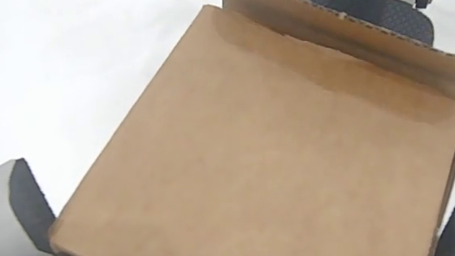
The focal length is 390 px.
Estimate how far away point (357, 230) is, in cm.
9.2
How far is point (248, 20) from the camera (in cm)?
12.1
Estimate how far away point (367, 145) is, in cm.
10.2
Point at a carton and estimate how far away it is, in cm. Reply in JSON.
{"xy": [268, 197], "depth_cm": 9.3}
